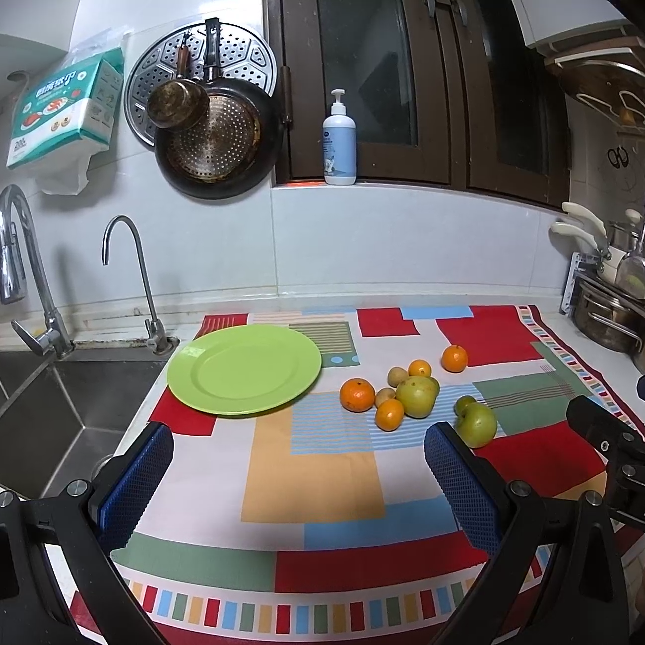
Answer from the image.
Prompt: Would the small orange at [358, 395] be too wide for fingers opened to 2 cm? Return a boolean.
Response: true

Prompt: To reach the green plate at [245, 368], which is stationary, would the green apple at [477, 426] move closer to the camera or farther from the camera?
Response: farther

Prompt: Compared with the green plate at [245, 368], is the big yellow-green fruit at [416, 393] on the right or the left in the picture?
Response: right

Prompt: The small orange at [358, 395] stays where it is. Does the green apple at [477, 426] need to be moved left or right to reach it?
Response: left

